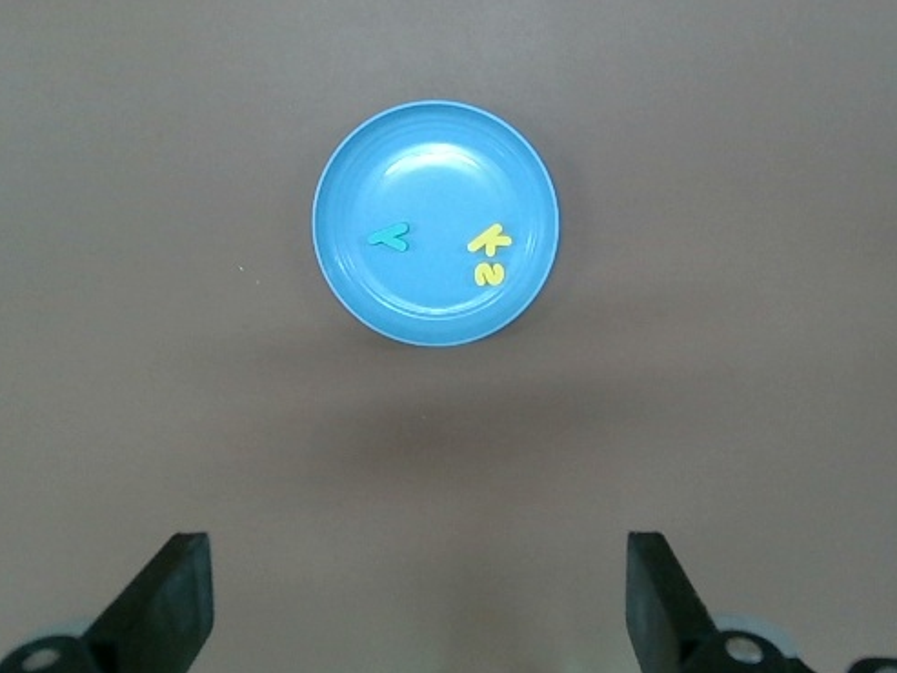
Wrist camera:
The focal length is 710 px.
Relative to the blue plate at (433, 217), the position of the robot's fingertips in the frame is lower.
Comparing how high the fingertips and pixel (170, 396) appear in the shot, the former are lower.
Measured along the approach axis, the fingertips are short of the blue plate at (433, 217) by 17 inches.
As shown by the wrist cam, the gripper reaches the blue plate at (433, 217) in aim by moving up.
